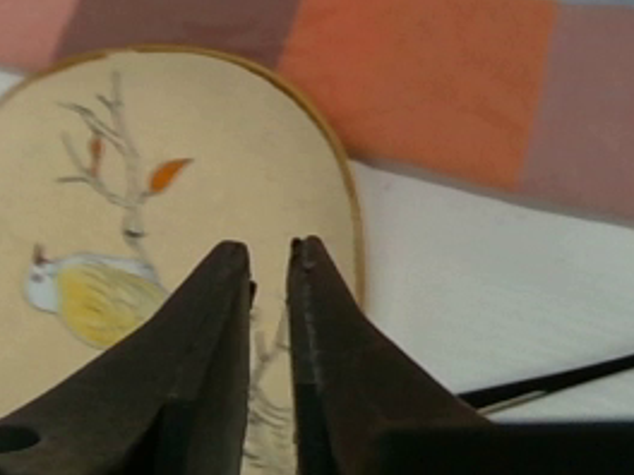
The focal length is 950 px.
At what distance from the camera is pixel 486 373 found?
1.157 ft

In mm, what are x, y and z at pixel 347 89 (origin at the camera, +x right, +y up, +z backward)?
(12, 59, -375)

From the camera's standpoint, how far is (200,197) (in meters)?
0.38

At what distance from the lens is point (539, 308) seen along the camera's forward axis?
0.35 m

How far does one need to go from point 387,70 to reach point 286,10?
0.168 ft

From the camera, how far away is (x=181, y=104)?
38.5 cm

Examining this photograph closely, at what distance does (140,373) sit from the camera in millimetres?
95

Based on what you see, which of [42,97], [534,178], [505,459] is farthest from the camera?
[42,97]

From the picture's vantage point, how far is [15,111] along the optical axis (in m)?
0.40

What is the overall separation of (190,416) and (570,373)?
0.28 metres

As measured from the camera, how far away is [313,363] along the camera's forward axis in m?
0.10

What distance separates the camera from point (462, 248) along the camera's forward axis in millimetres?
361

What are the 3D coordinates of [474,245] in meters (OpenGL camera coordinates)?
(0.059, -0.003, -0.359)

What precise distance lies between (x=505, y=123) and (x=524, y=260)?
0.05 m

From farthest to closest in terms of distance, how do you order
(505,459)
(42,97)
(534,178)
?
(42,97), (534,178), (505,459)

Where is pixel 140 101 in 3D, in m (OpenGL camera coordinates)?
(-0.073, 0.056, -0.390)

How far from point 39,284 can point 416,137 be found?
0.546ft

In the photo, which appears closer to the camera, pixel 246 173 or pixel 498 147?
pixel 498 147

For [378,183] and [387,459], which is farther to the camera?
[378,183]

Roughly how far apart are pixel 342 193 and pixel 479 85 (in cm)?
6.7

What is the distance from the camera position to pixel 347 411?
8.3 centimetres

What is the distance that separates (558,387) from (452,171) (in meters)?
0.09

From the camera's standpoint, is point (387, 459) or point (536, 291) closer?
point (387, 459)
